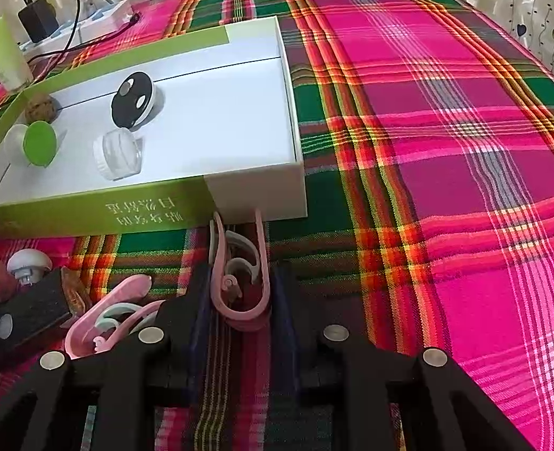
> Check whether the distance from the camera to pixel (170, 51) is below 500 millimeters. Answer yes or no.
Yes.
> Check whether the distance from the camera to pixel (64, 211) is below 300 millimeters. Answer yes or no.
Yes.
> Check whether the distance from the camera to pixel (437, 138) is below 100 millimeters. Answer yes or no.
No.
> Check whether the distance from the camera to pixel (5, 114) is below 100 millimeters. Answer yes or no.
No.
